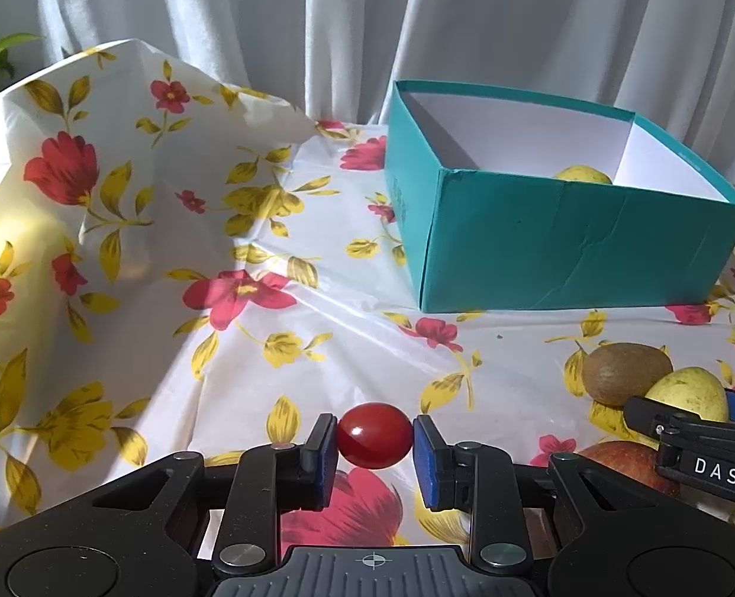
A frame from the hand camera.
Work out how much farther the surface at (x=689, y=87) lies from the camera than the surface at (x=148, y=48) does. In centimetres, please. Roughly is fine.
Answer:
14 cm
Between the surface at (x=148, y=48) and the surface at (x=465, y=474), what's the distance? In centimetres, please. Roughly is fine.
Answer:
45 cm
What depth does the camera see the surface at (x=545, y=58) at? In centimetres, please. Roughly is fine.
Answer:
50 cm
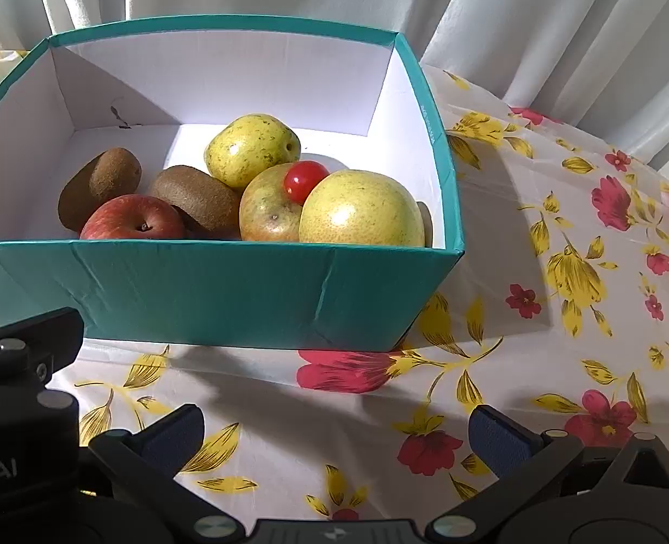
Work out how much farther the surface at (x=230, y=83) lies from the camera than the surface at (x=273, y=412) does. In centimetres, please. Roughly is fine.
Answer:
8 cm
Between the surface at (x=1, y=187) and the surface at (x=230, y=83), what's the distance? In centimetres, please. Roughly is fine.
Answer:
19 cm
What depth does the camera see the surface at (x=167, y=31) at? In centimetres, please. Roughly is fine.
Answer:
25 cm
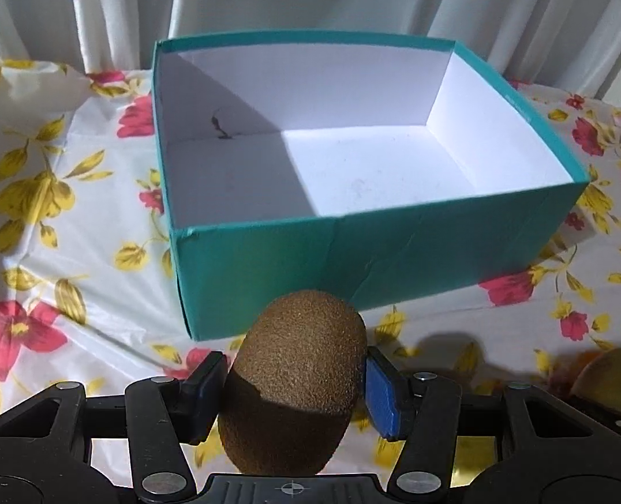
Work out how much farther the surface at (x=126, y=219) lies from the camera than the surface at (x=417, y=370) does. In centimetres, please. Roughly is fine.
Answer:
4 cm
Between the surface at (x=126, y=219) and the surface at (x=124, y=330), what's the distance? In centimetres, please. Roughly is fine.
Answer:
10 cm
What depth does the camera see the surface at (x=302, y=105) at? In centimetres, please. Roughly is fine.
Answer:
39 cm
